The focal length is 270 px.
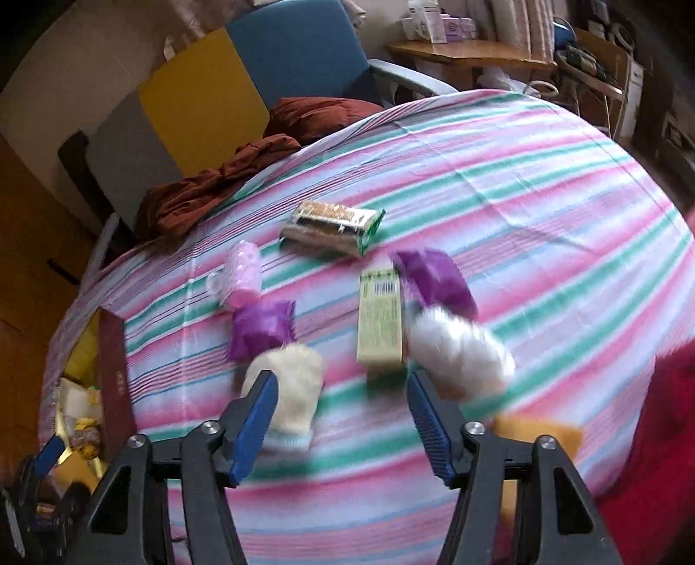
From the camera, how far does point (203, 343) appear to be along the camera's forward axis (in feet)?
0.82

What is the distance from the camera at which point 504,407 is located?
14.9 cm

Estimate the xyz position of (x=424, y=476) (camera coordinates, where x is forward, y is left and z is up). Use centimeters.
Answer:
(14.4, -5.5, -11.5)

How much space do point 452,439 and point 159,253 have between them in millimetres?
476

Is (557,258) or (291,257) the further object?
(291,257)

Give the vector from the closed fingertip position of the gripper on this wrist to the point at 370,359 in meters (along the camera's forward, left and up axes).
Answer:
(0.038, -0.018, 0.001)

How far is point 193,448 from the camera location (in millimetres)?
63

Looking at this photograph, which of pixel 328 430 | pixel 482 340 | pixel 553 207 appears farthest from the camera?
pixel 553 207

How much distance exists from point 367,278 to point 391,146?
0.24m

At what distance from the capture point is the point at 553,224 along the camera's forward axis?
0.20m

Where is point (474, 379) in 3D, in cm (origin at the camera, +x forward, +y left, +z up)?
(14.0, -7.9, -4.5)

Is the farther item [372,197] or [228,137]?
[228,137]

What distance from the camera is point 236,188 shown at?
13.66 inches

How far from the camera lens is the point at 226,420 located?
79mm

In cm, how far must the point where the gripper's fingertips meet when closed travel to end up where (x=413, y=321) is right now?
6.3

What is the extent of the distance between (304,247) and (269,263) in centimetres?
4.2

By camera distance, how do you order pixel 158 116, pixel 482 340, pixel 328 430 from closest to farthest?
pixel 482 340 → pixel 328 430 → pixel 158 116

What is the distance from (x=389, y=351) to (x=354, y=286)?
3.31 inches

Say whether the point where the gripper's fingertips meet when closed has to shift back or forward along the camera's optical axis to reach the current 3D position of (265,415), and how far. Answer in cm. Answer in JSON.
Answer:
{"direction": "back", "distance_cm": 3.1}

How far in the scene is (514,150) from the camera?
25.8 centimetres

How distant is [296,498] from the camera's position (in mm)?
157

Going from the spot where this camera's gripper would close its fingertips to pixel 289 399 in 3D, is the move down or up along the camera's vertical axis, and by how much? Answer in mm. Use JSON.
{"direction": "down", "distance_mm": 25}

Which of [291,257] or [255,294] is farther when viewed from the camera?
[291,257]

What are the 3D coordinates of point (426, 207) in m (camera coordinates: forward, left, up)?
(0.253, -0.088, 0.100)

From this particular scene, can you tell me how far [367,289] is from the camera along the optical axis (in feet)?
0.63

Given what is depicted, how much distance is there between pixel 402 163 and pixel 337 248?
0.507ft

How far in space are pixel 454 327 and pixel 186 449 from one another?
150 millimetres
